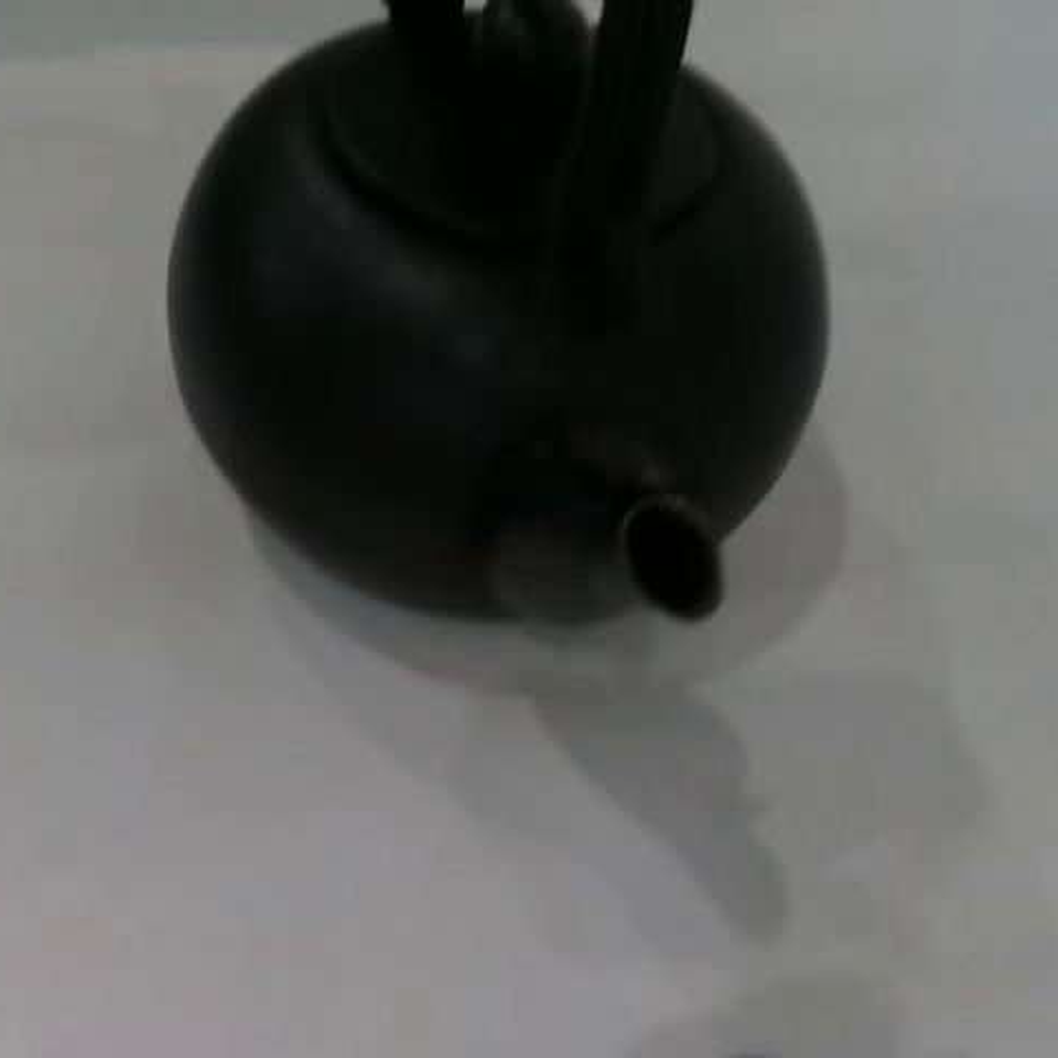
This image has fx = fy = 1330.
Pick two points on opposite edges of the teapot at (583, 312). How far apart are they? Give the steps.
True size ≈ 12.2 cm
Endpoints: (170, 312), (825, 312)
Size in pixels = 825 − 170 = 655 px
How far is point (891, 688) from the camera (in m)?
0.274
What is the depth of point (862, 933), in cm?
24.0
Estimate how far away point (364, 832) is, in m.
0.243
